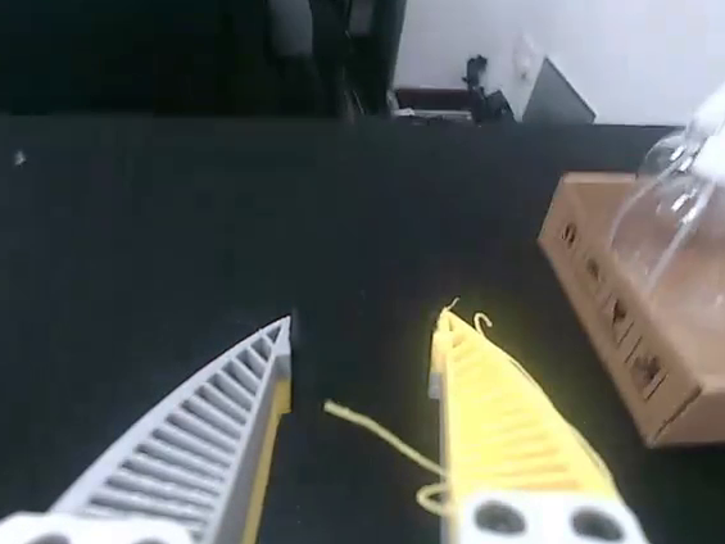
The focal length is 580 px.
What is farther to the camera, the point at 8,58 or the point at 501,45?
the point at 501,45

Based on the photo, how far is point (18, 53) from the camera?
2.115ft

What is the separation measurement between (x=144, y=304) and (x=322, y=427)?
5.12 inches

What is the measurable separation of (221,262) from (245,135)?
6.24 inches

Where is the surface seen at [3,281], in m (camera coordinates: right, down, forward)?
(-0.209, 0.005, 0.341)

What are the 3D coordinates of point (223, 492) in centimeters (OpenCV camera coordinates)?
(-2.0, 3.2, 8.6)

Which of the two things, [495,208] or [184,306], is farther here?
[495,208]

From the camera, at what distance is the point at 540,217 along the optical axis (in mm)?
435

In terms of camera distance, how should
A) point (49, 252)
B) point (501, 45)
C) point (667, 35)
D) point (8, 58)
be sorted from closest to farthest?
point (49, 252)
point (8, 58)
point (667, 35)
point (501, 45)

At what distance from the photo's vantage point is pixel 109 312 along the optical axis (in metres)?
0.331

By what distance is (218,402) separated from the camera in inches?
4.10

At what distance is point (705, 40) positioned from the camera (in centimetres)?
107.3

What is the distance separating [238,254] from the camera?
14.80 inches

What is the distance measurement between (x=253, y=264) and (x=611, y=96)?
124.2cm

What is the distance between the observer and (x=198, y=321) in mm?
332

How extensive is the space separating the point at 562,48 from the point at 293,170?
1307 mm

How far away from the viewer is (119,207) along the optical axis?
15.76 inches

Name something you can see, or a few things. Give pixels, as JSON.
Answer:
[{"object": "loose yellow thread", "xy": [379, 433]}]
